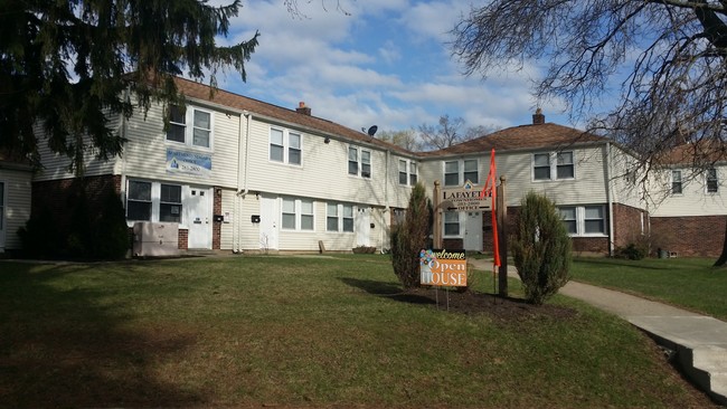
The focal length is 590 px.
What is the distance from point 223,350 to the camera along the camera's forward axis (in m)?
6.88

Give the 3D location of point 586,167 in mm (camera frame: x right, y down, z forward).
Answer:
(9772, -1641, 25984)

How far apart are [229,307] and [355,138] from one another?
722 inches

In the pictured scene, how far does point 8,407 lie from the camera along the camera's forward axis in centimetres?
529

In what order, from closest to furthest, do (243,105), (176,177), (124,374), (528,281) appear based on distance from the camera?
(124,374)
(528,281)
(176,177)
(243,105)

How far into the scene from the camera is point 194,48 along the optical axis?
11078 mm

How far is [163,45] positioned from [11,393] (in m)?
6.95

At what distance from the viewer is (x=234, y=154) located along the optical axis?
20.5 m

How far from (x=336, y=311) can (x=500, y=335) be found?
2416 millimetres

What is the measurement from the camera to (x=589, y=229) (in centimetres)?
2589

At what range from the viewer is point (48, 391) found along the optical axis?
5656 millimetres

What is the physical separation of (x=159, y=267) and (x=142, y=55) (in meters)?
5.17

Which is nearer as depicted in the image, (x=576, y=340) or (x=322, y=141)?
(x=576, y=340)

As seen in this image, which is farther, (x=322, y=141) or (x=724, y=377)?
(x=322, y=141)

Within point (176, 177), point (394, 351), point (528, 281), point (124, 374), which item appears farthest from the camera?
point (176, 177)

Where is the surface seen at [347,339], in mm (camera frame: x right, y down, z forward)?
(-205, 1700, 7484)

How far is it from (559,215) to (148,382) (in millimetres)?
6555

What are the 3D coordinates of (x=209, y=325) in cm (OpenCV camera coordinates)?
(-202, 160, 780)

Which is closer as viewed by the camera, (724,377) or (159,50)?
(724,377)

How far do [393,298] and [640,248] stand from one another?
17621mm

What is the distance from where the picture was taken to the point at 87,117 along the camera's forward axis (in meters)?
10.2

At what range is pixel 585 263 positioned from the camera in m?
20.5

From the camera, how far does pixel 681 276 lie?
53.6 feet
